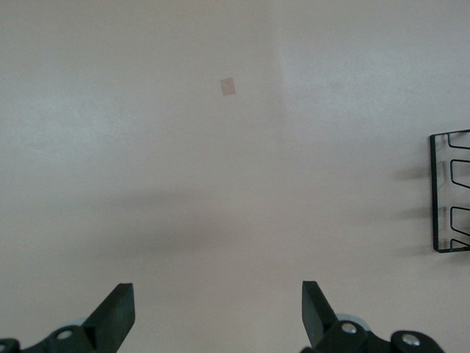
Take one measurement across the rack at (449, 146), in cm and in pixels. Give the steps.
True span ≈ 22.9 cm
Edges: (449, 132), (449, 251)
Span in pixels = 251 − 132 = 119 px
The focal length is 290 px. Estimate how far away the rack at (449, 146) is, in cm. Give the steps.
Distance = focal length × true span / span in pixels = 290 × 22.9 / 119 = 55.8 cm
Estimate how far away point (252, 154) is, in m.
0.538
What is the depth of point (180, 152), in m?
0.544
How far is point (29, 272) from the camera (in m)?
0.594
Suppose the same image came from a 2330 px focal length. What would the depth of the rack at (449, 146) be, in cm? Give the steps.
Distance = focal length × true span / span in pixels = 2330 × 22.9 / 119 = 448.4 cm
